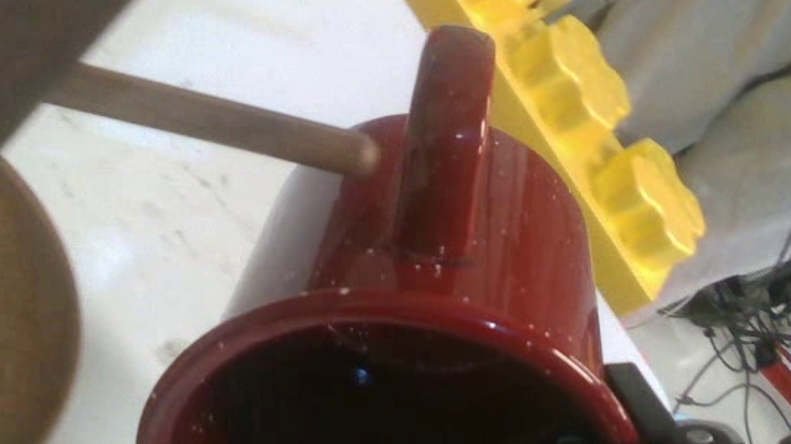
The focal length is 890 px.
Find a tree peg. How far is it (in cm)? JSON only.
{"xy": [212, 115], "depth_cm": 18.0}
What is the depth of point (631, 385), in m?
0.162
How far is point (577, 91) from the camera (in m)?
0.866
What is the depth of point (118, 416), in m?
0.304
